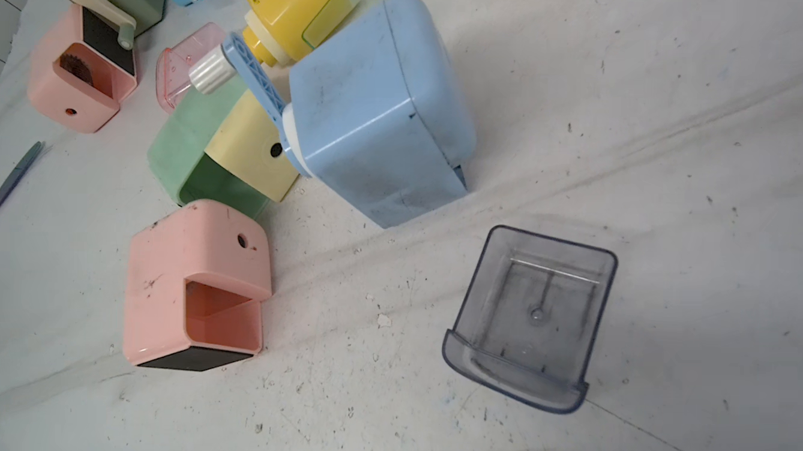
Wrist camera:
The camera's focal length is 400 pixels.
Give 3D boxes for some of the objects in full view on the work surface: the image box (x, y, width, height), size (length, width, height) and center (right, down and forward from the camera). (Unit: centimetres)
1. clear gray plastic tray: [442, 226, 176, 188]; [6.5, 5.8, 1.5]; [5.5, 3.9, 17.4] cm

